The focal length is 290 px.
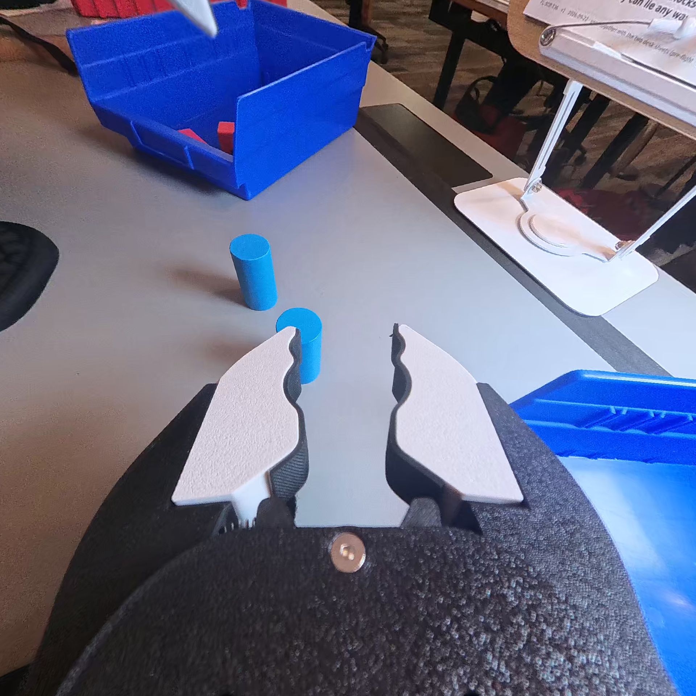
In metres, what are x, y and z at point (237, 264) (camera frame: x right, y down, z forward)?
(-0.083, -0.063, 0.220)

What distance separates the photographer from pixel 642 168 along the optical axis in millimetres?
2199

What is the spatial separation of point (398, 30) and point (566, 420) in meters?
5.03

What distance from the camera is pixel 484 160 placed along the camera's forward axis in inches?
18.24

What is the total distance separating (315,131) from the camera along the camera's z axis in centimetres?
38.5

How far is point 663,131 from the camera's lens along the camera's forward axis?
2551 millimetres

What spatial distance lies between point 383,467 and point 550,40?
38.2 centimetres

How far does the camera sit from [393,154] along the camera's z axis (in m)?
0.44

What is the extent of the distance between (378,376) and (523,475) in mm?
179

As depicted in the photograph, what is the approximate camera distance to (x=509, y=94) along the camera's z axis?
1619 millimetres

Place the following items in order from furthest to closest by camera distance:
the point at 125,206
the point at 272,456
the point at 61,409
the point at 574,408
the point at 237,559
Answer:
1. the point at 125,206
2. the point at 61,409
3. the point at 574,408
4. the point at 272,456
5. the point at 237,559

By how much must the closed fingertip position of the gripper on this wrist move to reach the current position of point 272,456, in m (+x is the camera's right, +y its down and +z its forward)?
(-0.018, 0.034, -0.074)

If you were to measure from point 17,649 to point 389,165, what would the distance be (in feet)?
1.79

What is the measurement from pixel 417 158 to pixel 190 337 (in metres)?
0.41

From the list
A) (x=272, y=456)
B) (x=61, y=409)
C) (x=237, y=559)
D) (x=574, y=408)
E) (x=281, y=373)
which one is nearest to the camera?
(x=237, y=559)

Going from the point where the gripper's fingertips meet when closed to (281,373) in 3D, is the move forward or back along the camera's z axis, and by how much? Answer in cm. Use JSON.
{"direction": "back", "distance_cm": 4.7}

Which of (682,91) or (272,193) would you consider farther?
(272,193)

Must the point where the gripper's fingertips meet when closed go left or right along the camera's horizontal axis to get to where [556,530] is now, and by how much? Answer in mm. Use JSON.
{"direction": "right", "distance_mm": 40}

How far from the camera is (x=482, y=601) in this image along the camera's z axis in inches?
1.74

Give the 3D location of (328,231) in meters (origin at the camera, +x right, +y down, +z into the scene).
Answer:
(-0.022, -0.132, 0.333)

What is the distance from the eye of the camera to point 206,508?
60mm

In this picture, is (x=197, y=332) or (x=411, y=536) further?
(x=197, y=332)

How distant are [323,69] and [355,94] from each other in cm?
11.4

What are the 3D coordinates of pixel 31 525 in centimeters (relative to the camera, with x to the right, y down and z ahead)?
(-18.3, 10.3, 16.9)

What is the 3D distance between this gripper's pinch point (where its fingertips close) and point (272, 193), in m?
0.29

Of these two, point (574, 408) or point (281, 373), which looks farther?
point (574, 408)

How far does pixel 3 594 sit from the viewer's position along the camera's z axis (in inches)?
6.02
